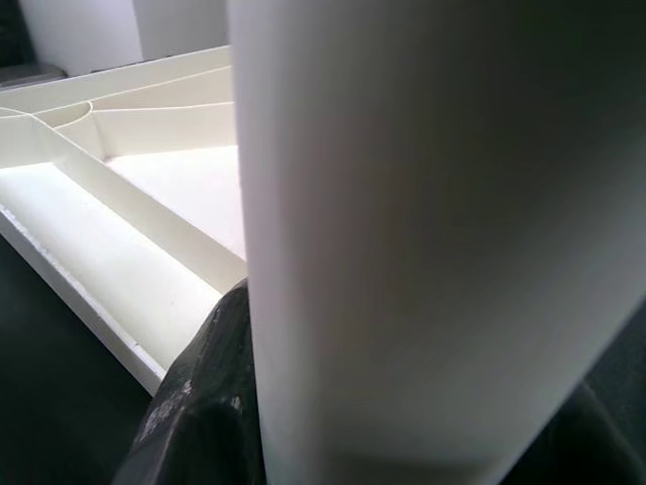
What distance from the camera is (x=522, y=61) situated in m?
0.04

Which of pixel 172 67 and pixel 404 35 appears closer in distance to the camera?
pixel 404 35

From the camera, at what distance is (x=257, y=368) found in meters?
0.06

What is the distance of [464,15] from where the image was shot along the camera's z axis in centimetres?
3.8

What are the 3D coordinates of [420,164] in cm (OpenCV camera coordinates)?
(1.0, -0.8, 4.3)

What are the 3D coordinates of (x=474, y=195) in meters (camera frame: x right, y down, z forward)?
(0.016, -0.005, 0.044)

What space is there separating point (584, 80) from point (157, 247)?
15.3 cm

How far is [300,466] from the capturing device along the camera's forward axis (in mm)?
61

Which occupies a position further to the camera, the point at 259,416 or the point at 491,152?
the point at 259,416

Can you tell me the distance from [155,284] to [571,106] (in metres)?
0.14

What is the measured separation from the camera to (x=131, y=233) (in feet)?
0.56

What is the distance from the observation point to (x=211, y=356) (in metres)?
0.06

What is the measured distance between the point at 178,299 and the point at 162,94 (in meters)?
0.21

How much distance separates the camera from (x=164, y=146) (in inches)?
9.78

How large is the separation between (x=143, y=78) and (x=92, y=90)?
0.140ft

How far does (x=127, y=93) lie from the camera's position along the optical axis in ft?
0.92

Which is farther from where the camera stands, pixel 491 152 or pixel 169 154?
pixel 169 154

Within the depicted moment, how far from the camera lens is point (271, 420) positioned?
0.06 meters

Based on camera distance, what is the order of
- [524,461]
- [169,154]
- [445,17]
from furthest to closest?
[169,154], [524,461], [445,17]

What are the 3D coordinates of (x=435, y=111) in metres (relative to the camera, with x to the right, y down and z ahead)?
(0.011, -0.013, 0.041)

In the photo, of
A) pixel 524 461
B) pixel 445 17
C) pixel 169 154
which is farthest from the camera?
pixel 169 154

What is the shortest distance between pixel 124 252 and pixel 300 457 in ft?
0.42

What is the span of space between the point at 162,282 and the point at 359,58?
125 mm
